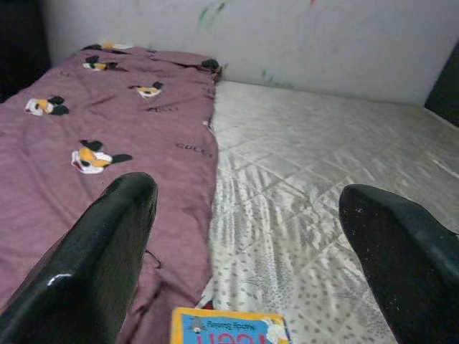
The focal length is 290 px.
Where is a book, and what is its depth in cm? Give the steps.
Position in the image: (195, 326)
Endpoints: (172, 325), (285, 325)
Apparent size = 285 - 172 = 113 px
Real size: about 16.3 cm
Depth = focal length * real size / apparent size = 290 * 16.3 / 113 = 41.8 cm
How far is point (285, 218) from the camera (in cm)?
62.8
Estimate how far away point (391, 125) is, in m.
1.23
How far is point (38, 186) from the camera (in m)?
0.57
